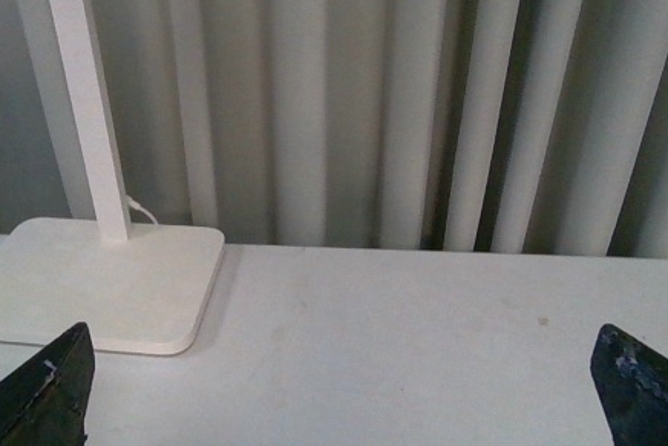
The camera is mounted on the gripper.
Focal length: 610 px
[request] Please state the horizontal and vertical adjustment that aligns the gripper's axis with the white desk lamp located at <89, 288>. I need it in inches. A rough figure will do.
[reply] Left: 7 in and down: 10 in.
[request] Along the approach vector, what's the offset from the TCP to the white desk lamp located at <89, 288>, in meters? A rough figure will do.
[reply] 0.33 m.
